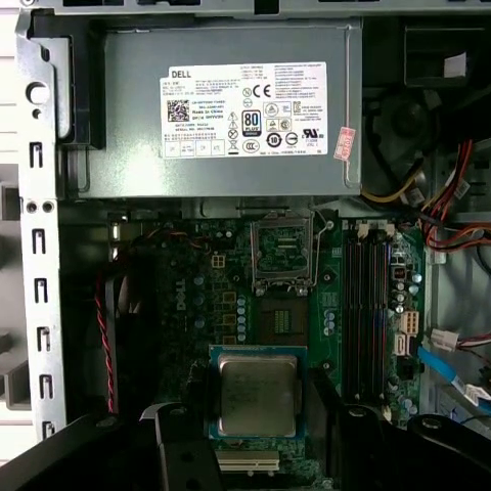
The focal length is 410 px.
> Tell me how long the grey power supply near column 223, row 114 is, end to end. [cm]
About 11.9 cm.
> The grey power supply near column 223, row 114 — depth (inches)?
About 7.4 in.
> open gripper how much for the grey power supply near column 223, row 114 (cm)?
About 7.8 cm.
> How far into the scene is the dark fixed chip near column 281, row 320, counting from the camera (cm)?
About 33.7 cm.
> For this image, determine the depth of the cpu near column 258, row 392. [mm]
About 160 mm.
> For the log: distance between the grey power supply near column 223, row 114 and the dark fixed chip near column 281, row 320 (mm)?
About 196 mm.
